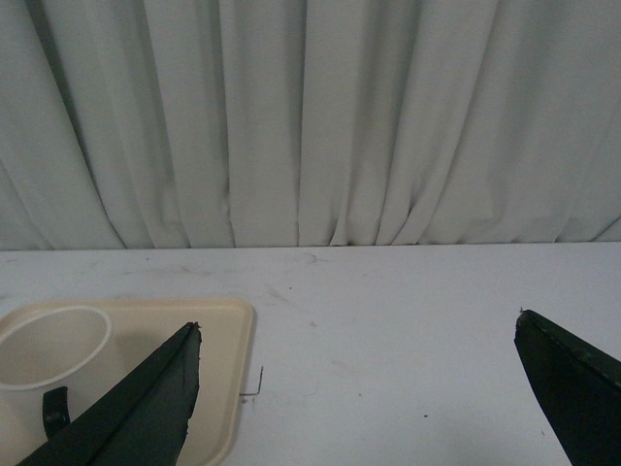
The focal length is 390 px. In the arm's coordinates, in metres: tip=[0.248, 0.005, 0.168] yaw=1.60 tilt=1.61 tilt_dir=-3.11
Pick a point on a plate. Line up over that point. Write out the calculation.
Plate: pixel (231, 325)
Where the gripper would land: below the picture
Offset right in the picture ≈ -0.113 m
Offset up in the picture ≈ 0.295 m
Picture right, in the arm's axes = (cos(yaw), sin(yaw)) = (cos(1.60), sin(1.60)) = (-0.029, 1.000)
Picture up, in the arm's axes = (-sin(yaw), cos(yaw)) = (-1.000, -0.029)
Move = offset right * picture right + offset up * picture up = -0.113 * (-0.029, 1.000) + 0.295 * (-1.000, -0.029) = (-0.292, -0.122) m
Goal = tip + move = (0.248, 0.005) + (-0.292, -0.122) = (-0.044, -0.117) m
Length of the move = sqrt((-0.292)^2 + (-0.122)^2) = 0.316 m
Lined up before moving (within 0.02 m)? 0.316 >= 0.02, so no
